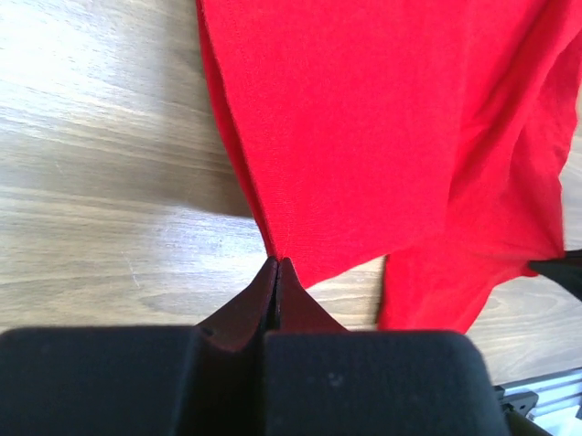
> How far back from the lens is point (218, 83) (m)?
0.192 metres.
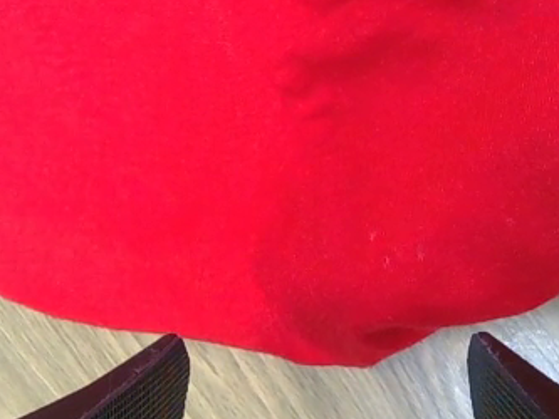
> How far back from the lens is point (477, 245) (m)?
0.153 metres.
